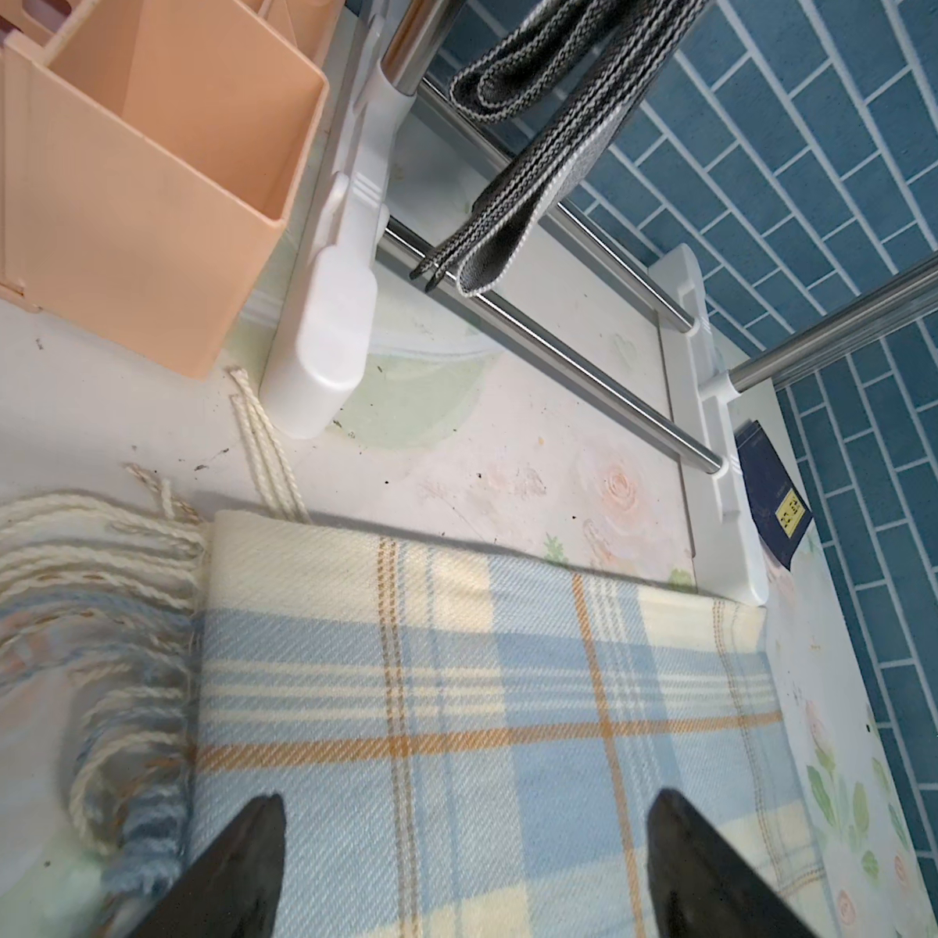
Along the tool axis, the plaid cloth at x=468, y=705 sits beyond the tool tip by 11.1 cm.
To line the gripper up with the plaid cloth at x=468, y=705, it needs to move 0.2 cm right.
